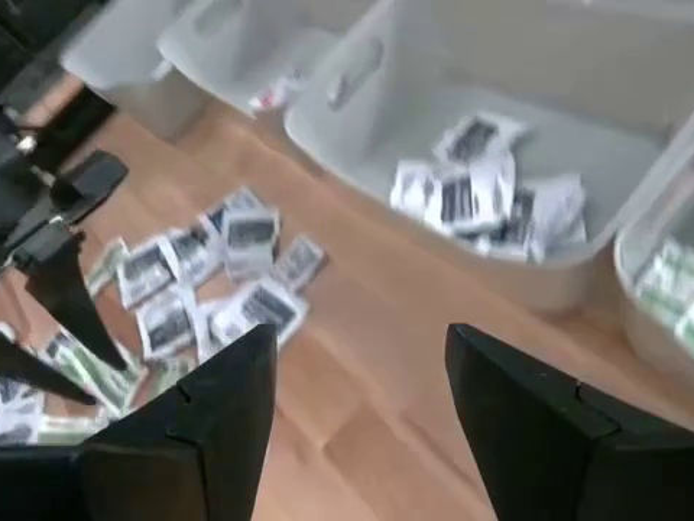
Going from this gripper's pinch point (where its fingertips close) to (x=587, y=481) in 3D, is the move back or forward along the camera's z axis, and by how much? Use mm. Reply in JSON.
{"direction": "back", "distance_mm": 49}

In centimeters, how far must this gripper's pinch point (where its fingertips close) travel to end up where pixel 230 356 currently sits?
3.6

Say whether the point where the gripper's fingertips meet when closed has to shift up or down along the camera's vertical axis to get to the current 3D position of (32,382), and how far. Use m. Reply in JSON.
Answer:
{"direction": "down", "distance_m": 0.041}

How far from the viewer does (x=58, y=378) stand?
22.8cm

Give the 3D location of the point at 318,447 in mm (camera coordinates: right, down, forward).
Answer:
(-17, 108, 269)

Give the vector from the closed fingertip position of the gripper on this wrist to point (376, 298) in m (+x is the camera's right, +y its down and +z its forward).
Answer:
(0.014, 0.006, 0.190)

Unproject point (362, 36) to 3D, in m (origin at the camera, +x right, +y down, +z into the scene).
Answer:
(0.009, -0.144, 0.301)

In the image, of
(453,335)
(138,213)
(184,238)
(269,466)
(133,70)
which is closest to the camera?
(453,335)

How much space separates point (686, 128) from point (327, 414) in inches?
8.71

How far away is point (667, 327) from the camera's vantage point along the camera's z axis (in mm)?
172

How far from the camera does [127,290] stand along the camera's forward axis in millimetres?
386

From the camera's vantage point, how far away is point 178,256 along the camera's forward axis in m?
0.377

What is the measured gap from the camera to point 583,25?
0.251 meters

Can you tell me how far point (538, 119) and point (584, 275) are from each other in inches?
5.84

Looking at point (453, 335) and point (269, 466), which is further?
point (269, 466)

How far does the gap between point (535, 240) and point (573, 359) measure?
2.56 inches

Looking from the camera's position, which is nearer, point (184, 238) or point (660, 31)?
point (660, 31)

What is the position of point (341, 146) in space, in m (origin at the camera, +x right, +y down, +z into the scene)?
(-0.004, -0.080, 0.330)

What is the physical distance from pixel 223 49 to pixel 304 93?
0.200 m

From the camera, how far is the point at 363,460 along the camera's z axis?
25.6cm

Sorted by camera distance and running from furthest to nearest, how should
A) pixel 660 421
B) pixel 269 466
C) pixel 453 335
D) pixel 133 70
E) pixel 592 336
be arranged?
pixel 133 70
pixel 269 466
pixel 592 336
pixel 453 335
pixel 660 421

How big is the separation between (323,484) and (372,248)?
0.148 metres

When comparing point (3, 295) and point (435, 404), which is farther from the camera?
point (3, 295)

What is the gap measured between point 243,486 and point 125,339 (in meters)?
0.328

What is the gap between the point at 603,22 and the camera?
24.2 cm

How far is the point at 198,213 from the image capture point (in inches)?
15.78

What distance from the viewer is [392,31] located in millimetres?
314
